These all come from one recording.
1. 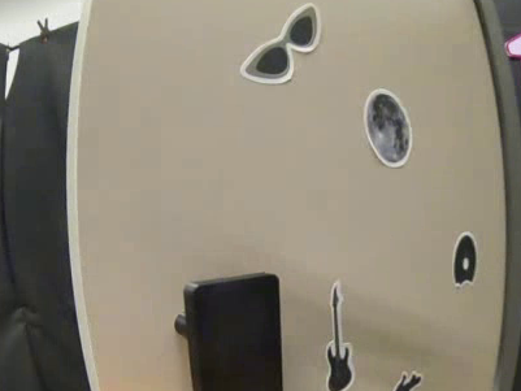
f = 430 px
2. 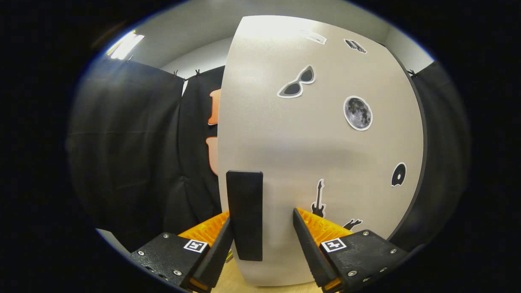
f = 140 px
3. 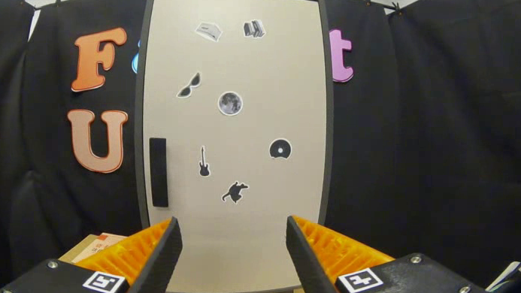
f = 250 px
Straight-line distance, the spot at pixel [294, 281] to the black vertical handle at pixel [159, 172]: 37.3 centimetres.
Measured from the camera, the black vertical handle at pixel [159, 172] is 35.3 centimetres away.
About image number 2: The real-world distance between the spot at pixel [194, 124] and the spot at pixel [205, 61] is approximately 68.5 centimetres.
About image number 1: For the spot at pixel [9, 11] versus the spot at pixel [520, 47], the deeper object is the spot at pixel [9, 11].
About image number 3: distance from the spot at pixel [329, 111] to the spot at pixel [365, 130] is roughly 77.3 centimetres
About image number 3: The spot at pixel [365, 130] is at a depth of 108.4 centimetres.
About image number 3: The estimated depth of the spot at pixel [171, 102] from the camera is 35.0 centimetres.
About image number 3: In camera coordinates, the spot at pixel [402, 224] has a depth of 98.3 centimetres.
